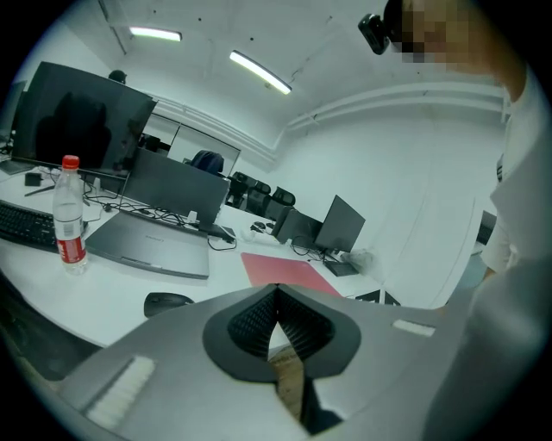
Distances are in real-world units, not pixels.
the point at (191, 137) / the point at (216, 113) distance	0.9 m
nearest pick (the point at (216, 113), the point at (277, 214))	The point at (277, 214)
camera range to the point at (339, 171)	1.8 m
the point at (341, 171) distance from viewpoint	1.8 m
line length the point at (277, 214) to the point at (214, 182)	1.1 m
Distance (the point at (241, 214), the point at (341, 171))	1.6 m
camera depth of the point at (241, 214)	1.2 m
